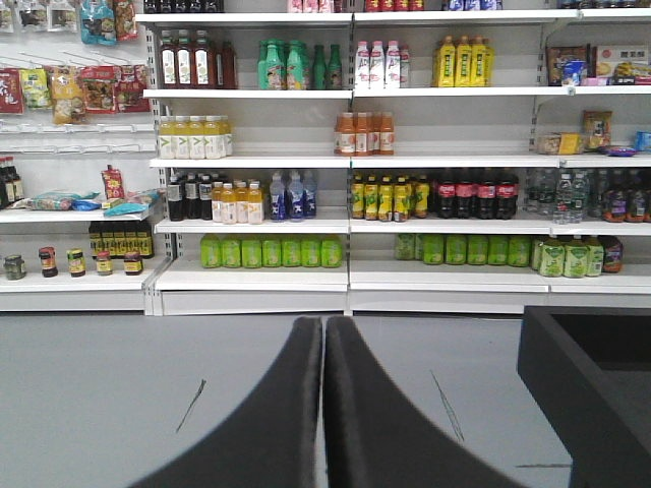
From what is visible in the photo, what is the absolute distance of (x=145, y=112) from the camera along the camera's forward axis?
240.2cm

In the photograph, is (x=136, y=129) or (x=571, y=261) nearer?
(x=571, y=261)

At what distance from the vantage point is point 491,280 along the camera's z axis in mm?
2285

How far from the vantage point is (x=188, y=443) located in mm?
1488

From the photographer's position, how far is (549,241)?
230.6cm

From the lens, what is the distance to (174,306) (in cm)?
229.6

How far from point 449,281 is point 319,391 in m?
2.263

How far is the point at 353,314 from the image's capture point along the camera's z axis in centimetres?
230.5

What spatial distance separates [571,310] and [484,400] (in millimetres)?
1145

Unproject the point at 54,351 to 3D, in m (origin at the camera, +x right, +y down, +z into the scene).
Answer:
(-1.059, 0.484, 2.003)

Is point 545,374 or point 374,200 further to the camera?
point 374,200

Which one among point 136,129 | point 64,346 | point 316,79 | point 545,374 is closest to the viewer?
point 545,374

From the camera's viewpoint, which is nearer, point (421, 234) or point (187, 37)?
point (187, 37)

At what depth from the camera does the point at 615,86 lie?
2.058 m

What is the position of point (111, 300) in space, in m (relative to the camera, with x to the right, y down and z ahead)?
(-0.957, 0.325, 2.290)

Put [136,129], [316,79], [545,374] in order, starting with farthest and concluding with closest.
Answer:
[136,129] > [316,79] > [545,374]

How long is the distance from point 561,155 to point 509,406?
115.6 centimetres

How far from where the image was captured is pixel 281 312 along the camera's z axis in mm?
2310

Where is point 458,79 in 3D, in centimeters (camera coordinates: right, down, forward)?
(56.7, -62.7, 212.2)

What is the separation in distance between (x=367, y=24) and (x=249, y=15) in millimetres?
510

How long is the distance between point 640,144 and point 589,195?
32.8 centimetres

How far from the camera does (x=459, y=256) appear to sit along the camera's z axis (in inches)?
95.46

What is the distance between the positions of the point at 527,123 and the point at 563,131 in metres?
0.170
